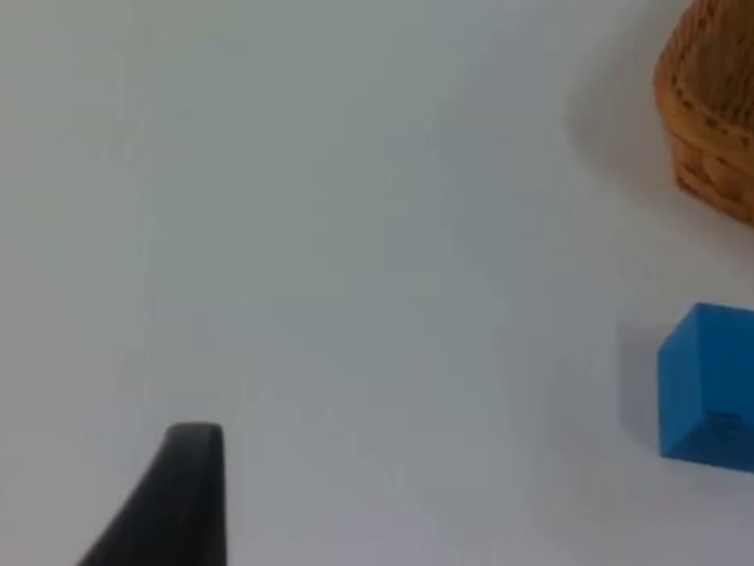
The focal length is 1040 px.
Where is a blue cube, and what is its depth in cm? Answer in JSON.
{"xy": [722, 385], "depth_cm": 39.6}
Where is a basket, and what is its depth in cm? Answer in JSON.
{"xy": [737, 97], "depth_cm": 51.9}
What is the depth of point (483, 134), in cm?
51.8
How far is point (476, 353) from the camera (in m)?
0.454
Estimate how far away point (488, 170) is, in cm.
50.6
